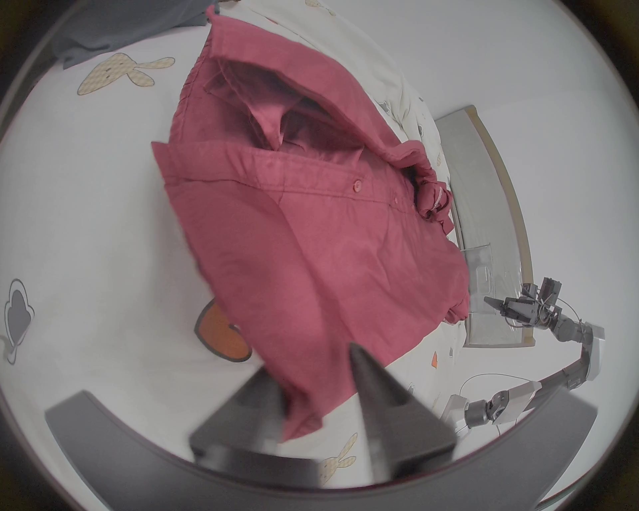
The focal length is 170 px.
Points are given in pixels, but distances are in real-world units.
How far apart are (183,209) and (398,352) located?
0.683 feet

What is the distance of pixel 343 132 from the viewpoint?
0.127 meters

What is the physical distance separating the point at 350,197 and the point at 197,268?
5.47 inches

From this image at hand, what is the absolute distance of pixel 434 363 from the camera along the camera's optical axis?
30.7 cm

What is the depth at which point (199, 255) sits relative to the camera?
7.7 cm

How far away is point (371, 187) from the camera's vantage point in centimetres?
18.1

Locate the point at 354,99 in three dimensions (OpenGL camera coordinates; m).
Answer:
(0.029, 0.130, -0.110)

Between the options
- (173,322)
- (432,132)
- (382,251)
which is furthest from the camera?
(432,132)

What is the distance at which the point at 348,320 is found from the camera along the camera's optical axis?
0.439ft

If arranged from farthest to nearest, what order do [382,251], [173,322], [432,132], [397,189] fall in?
[432,132] > [397,189] > [382,251] > [173,322]

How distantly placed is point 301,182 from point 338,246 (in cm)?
6.0

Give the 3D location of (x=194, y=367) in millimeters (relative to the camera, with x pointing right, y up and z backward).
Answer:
(-66, -58, -68)

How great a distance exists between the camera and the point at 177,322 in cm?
6.8

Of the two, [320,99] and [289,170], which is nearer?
[320,99]

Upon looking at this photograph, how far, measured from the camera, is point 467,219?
78.2cm

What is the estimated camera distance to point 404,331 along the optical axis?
15.9 cm

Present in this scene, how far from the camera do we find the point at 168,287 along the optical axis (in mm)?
68

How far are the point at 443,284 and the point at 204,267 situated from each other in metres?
0.326

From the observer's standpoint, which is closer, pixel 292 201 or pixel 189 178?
pixel 189 178

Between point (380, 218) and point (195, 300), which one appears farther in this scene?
point (380, 218)

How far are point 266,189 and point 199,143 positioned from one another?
0.054 metres

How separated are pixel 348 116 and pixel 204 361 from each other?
0.182 m

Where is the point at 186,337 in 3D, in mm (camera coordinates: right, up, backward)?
(-68, -42, -70)
